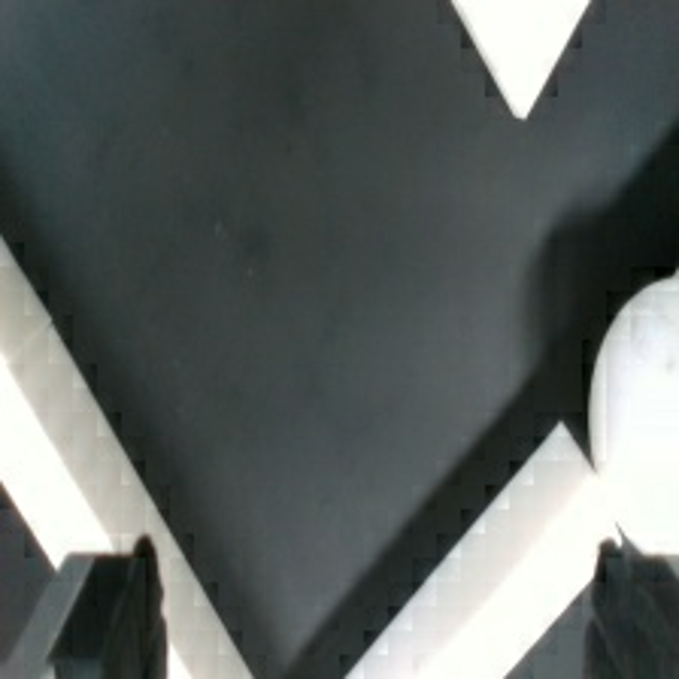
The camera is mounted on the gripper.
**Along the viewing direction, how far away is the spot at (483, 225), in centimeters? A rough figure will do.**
19

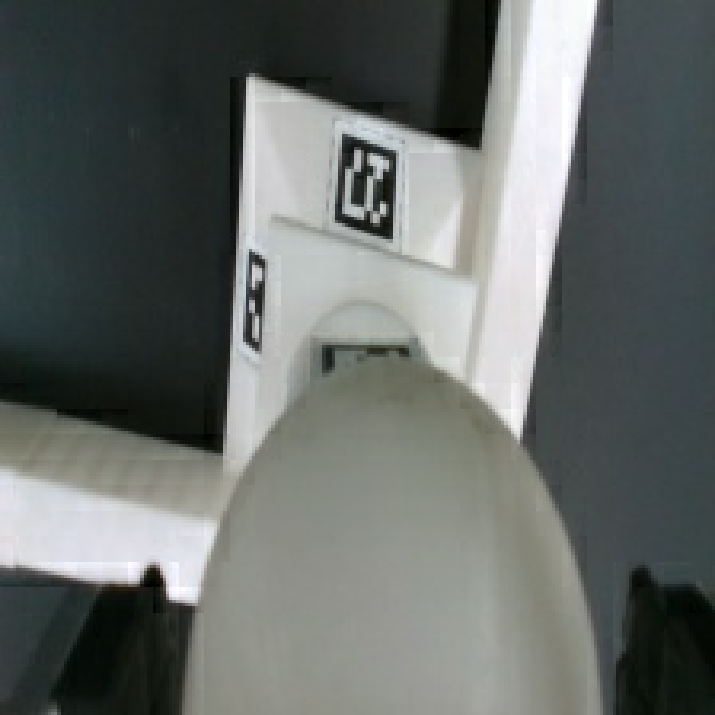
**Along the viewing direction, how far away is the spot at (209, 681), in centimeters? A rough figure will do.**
6

